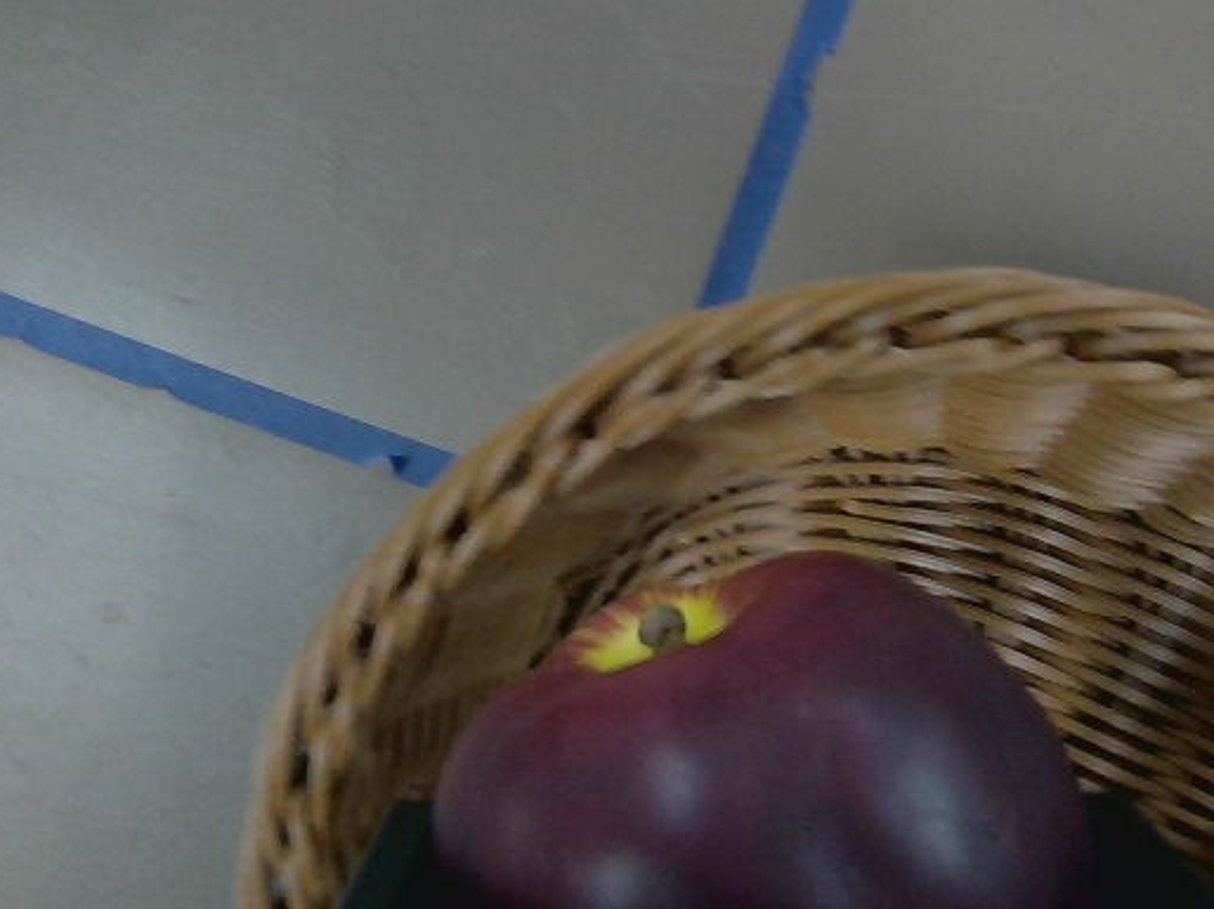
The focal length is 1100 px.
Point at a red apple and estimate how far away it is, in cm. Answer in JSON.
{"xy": [773, 782], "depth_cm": 12.3}
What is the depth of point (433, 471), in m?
0.25
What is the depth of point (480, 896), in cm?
12.9
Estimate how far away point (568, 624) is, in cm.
24.4
